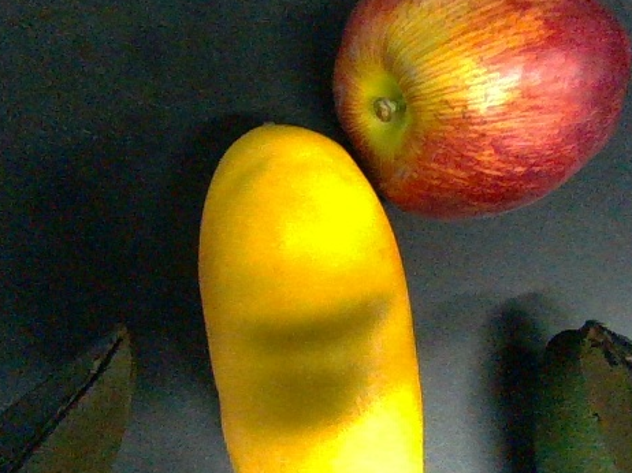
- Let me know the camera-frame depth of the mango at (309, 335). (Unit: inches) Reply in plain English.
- It's about 4.7 in away.
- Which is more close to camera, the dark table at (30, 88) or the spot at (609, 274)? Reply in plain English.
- the dark table at (30, 88)
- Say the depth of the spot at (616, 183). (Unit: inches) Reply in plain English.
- The spot at (616, 183) sits about 7.9 in away.
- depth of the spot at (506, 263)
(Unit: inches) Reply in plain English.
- 7.5 in, roughly.
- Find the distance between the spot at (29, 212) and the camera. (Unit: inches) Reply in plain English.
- 6.6 in from the camera.
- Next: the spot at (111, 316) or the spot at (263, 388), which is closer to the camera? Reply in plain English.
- Closer: the spot at (263, 388)
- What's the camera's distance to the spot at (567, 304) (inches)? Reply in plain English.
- Roughly 7.6 in.
